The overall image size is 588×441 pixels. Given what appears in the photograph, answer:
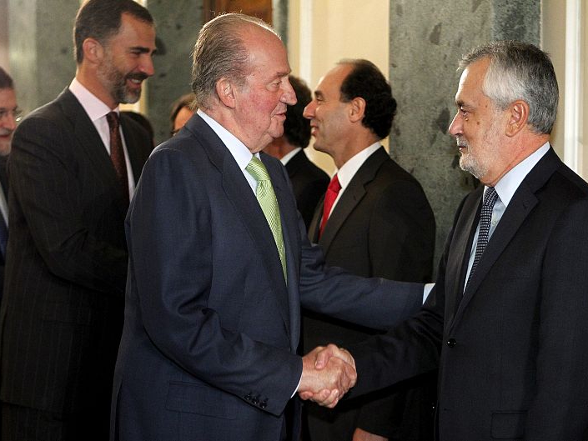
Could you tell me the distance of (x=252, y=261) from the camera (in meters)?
2.32

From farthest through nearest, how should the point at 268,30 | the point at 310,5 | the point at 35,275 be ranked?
the point at 310,5
the point at 35,275
the point at 268,30

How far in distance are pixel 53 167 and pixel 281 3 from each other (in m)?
2.41

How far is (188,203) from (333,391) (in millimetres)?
768

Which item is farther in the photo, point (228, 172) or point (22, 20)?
point (22, 20)

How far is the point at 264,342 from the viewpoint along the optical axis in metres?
2.35

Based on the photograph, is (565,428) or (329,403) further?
(329,403)

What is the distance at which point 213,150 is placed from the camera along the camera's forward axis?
239 cm

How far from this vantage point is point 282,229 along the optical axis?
254 cm

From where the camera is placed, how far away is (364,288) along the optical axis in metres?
3.05

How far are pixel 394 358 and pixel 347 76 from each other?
5.07 ft

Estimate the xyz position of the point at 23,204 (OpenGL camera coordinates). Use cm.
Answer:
(-103, 6, -320)

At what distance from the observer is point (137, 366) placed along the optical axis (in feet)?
7.70

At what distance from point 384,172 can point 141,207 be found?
152 centimetres

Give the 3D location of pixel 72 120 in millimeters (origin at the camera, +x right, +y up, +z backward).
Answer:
(-870, 394, -3314)

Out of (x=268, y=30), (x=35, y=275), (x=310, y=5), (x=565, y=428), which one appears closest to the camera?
(x=565, y=428)

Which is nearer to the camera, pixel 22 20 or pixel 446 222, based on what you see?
pixel 446 222

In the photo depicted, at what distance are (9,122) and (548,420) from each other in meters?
3.07

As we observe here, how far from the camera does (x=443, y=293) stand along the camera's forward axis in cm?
280

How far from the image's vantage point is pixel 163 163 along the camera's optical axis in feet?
7.47

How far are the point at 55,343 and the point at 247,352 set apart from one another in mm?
1293

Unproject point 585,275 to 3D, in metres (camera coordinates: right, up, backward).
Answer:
(0.73, -0.14, -2.09)

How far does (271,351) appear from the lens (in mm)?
2304
